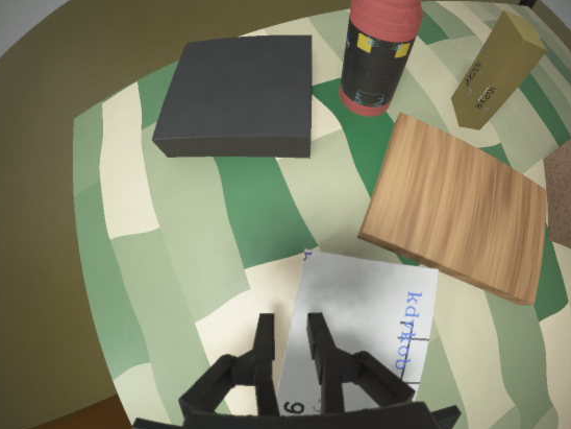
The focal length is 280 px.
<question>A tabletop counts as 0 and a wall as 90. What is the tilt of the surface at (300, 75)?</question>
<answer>0 degrees.</answer>
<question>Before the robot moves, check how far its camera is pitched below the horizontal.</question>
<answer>74 degrees.</answer>
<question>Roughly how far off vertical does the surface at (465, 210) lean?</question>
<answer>90 degrees.</answer>
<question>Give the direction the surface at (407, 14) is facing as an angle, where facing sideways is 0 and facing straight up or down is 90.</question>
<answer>24 degrees.</answer>
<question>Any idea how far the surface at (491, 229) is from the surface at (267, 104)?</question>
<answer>21.6 cm.</answer>
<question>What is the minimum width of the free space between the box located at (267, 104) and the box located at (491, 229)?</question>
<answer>6.1 cm.</answer>
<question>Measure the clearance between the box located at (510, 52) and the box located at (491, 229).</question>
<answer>3.5 cm.</answer>
